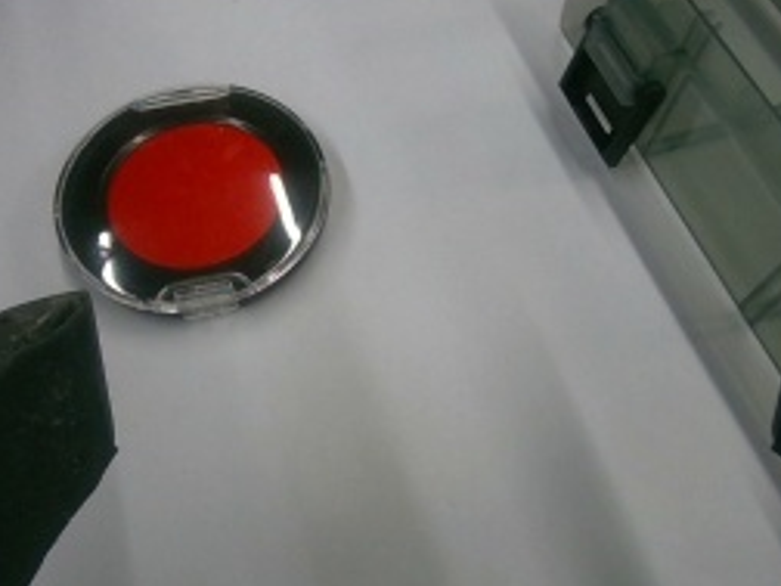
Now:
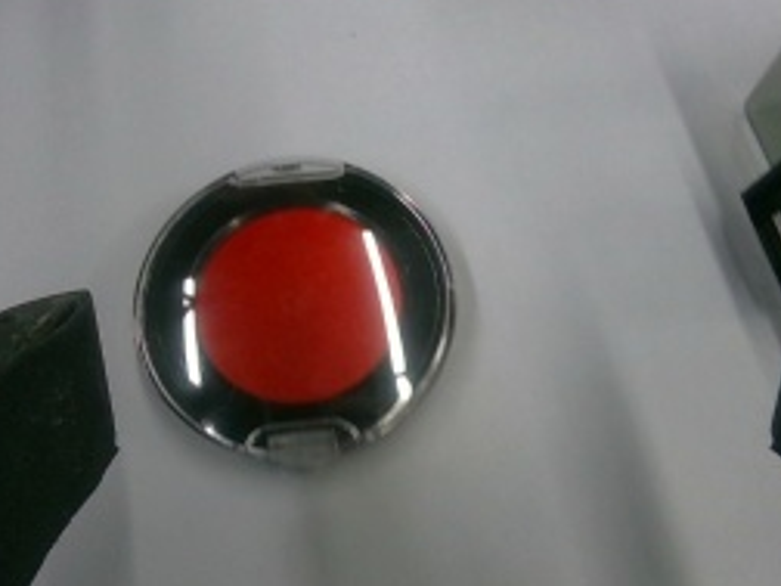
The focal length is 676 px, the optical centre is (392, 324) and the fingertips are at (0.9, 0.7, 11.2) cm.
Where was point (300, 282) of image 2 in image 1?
[197, 178]
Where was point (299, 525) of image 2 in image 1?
[212, 375]
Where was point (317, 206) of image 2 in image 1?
[209, 121]
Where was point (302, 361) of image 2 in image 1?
[202, 235]
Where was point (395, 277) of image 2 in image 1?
[279, 167]
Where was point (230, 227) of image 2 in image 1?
[135, 143]
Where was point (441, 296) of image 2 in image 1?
[318, 174]
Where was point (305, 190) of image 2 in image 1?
[197, 109]
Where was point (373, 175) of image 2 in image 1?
[255, 91]
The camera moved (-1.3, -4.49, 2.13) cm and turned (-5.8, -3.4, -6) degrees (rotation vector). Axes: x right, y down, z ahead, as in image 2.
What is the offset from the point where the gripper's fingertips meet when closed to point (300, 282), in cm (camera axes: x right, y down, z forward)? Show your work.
In image 1: (197, 178)
Lens distortion: small
With the camera's turn undone = (197, 178) rotated by (5.8, 3.4, 6) degrees = (255, 89)
Parallax in y = 89 - 282 = -193 px
Pixels from centre = 89 - 324 = -235 px
Depth = (focal length × move down - pixels from centre × move ahead) / parallax = (676 × (-4.49) - (-235) × 2.13) / (-193) = (-3035.24 - (-500.55)) / (-193) = -2534.69 / (-193) = 13.1 cm
Right of the camera = (x - centre x) × depth / focal length = (300 - 392) × 13.1 / 676 = -1.8 cm
Down from the camera = (y - centre y) × depth / focal length = (282 - 324) × 13.1 / 676 = -0.8 cm
From the fingertips = (right, down, depth) - fingertips = (-1.8, -0.8, 13.1) - (0.9, 0.7, 11.2) = (-2.7, -1.5, 1.9) cm
Between the fingers? no
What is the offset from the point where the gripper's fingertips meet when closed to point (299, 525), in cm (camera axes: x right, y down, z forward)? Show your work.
In image 1: (212, 375)
Lens distortion: small
With the camera's turn undone = (212, 375) rotated by (5.8, 3.4, 6) degrees = (254, 290)
Parallax in y = 290 - 525 = -235 px
Pixels from centre = 290 - 324 = -34 px
Depth = (focal length × move down - pixels from centre × move ahead) / parallax = (676 × (-4.49) - (-34) × 2.13) / (-235) = (-3035.24 - (-72.42)) / (-235) = -2962.82 / (-235) = 12.6 cm
Right of the camera = (x - centre x) × depth / focal length = (299 - 392) × 12.6 / 676 = -1.7 cm
Down from the camera = (y - centre y) × depth / focal length = (525 - 324) × 12.6 / 676 = 3.7 cm
From the fingertips = (right, down, depth) - fingertips = (-1.7, 3.7, 12.6) - (0.9, 0.7, 11.2) = (-2.6, 3.0, 1.4) cm
Between the fingers? no
